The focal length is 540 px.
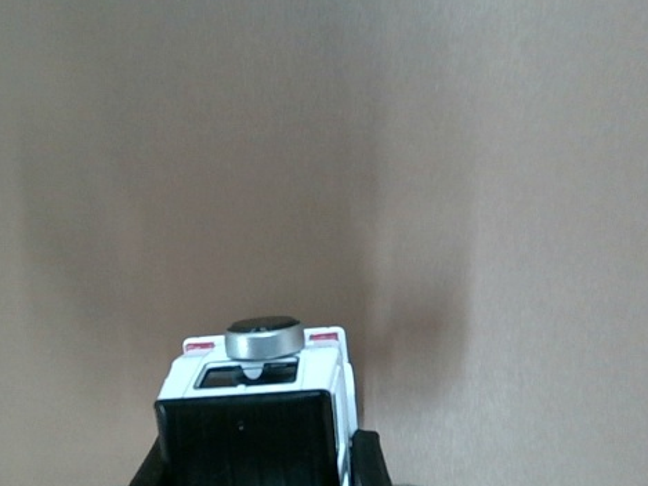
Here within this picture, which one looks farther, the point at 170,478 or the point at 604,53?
the point at 604,53

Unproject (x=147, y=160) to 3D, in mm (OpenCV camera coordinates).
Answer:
(-56, -26, 168)

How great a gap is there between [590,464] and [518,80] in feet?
0.390

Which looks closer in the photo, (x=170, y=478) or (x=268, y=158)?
(x=170, y=478)

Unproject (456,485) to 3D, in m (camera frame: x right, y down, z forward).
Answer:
(0.042, 0.077, 0.169)

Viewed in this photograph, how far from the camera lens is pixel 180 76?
16.5 cm

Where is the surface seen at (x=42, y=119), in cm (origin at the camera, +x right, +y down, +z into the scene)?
(-9.1, -4.0, 16.9)

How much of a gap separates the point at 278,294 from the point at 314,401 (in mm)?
55

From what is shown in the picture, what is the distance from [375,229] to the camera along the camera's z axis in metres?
0.165

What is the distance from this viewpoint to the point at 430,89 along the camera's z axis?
160mm

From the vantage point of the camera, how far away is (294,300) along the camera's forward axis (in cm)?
16.9

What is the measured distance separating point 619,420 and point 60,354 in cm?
18.0

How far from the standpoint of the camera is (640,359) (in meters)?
0.162

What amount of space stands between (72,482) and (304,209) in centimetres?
12.5

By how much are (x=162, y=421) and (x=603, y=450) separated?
0.133 m

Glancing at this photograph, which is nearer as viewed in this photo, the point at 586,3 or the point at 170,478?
the point at 170,478

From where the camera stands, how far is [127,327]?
174mm

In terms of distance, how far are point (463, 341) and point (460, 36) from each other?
91mm

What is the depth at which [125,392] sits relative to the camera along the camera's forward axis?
0.575 ft

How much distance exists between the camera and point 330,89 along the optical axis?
163 mm

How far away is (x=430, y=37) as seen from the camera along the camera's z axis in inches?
6.26
